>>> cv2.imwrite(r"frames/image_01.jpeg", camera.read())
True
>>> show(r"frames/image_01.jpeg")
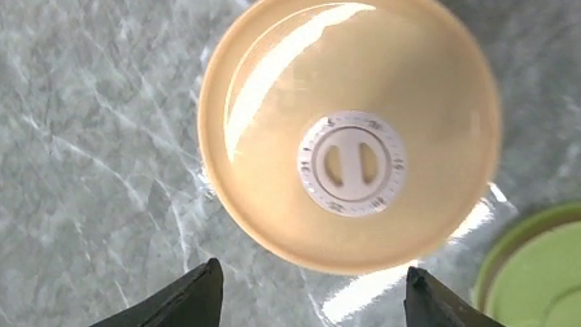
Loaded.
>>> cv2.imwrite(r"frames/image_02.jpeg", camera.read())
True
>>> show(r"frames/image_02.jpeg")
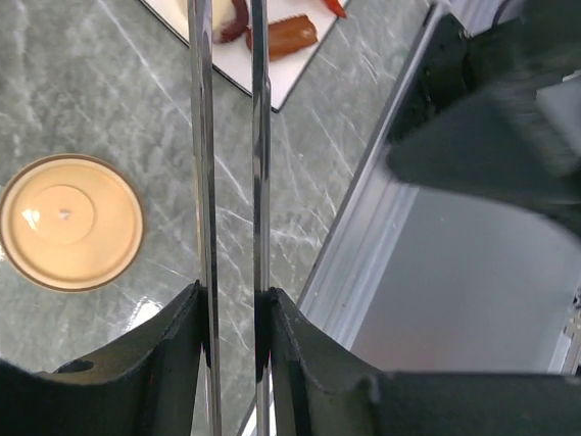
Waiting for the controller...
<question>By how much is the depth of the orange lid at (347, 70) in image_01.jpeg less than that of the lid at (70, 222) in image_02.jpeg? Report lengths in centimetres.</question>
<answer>13.4 cm</answer>
